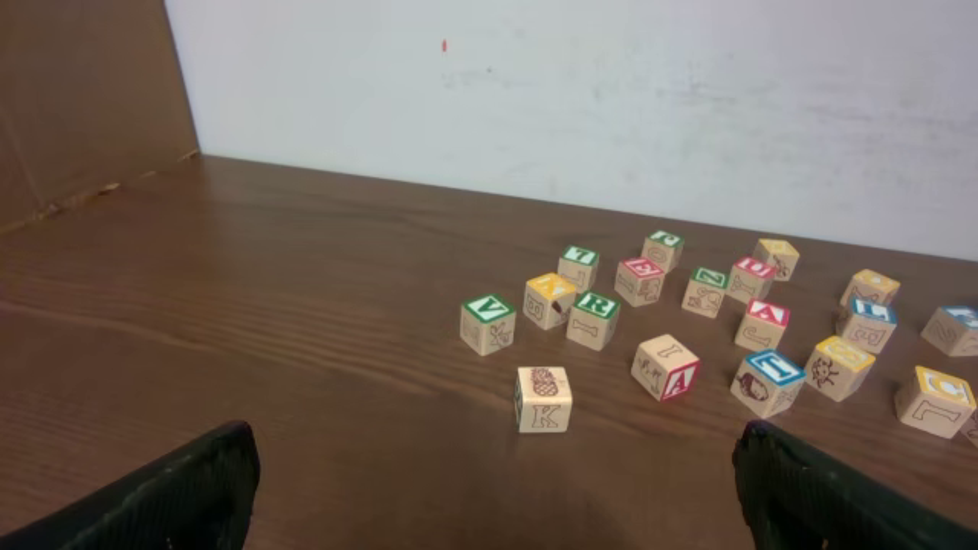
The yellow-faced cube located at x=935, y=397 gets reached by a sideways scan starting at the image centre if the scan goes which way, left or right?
right

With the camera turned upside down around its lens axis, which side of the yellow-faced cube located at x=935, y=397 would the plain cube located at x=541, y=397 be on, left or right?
right

